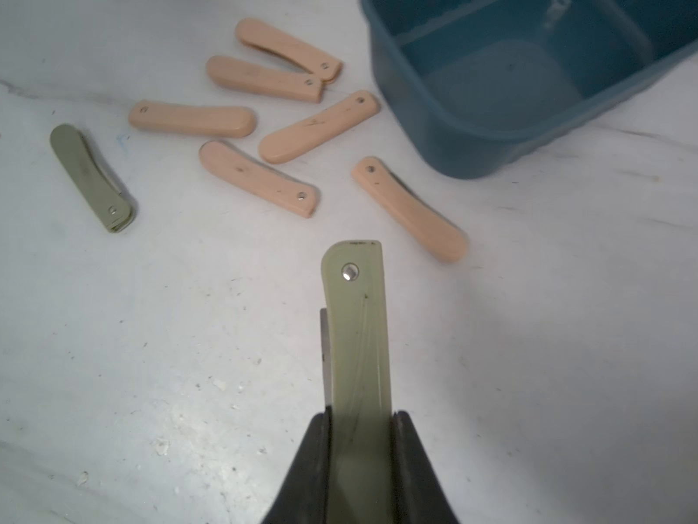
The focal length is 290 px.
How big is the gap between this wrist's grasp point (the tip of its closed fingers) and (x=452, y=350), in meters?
0.118

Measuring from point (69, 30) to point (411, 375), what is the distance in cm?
40.8

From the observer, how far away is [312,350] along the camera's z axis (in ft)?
0.650

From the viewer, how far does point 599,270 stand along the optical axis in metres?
0.202

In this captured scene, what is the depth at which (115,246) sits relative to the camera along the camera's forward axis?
0.223 m

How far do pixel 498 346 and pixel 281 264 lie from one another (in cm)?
15.9

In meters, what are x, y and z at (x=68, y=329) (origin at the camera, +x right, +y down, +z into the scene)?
(-0.192, 0.043, 0.210)

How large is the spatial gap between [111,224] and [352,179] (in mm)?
178

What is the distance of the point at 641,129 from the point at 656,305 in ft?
0.441

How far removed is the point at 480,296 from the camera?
0.202m

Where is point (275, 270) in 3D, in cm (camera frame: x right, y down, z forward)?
(-5.2, 0.6, 21.3)

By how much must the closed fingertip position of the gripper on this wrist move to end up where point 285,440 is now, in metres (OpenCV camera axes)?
(-0.044, 0.054, 0.091)

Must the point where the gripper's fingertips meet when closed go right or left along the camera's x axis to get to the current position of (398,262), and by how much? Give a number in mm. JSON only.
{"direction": "right", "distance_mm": 31}

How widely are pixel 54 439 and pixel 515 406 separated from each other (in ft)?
0.963

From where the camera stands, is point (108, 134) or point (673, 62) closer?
point (673, 62)

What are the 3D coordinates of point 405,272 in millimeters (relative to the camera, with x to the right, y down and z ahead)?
(41, 7, 208)

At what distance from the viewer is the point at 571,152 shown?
22.6 cm

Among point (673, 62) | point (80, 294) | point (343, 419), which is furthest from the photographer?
point (80, 294)

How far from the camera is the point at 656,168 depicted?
219 millimetres

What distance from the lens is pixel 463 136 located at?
16.2 cm

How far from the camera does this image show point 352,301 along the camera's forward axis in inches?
3.87

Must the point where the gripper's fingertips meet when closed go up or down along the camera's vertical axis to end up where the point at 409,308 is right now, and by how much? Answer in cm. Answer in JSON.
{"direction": "up", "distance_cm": 2.1}

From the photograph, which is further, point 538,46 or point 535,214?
point 538,46

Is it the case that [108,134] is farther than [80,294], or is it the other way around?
[108,134]

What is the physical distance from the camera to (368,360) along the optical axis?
9.3 centimetres

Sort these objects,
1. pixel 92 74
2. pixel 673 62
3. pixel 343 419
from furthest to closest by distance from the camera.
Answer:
pixel 92 74, pixel 673 62, pixel 343 419

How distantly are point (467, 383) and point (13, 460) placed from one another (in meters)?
0.289
